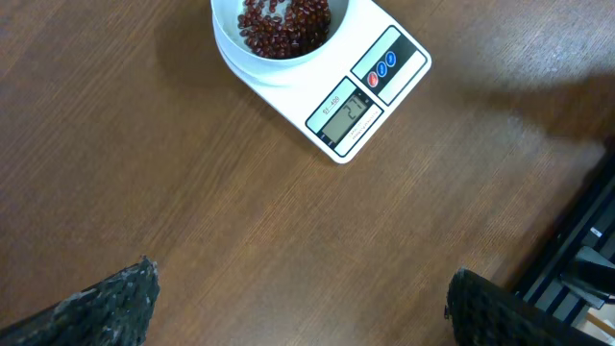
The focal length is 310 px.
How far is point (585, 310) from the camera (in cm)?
32.2
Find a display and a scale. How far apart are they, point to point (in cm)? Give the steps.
Display: pixel (349, 113), depth: about 32.9 cm
Scale: pixel (336, 91), depth: about 32.7 cm
Offset across the image: about 2.6 cm
Depth offset = 32.9 - 32.7 = 0.2 cm
Distance = sqrt(offset across the image^2 + depth offset^2) = sqrt(2.6^2 + 0.2^2) = 2.6 cm
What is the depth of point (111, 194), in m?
0.347
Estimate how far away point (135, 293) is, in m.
0.083
